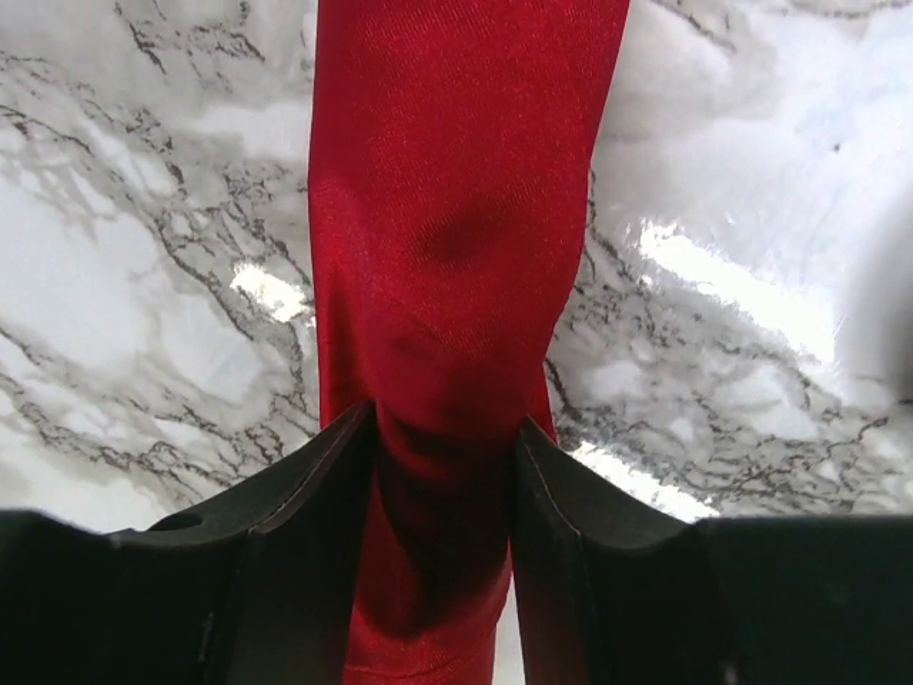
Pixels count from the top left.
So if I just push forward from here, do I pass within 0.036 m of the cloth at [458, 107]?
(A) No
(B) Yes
(A)
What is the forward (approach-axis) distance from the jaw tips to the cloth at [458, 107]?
0.9 in.
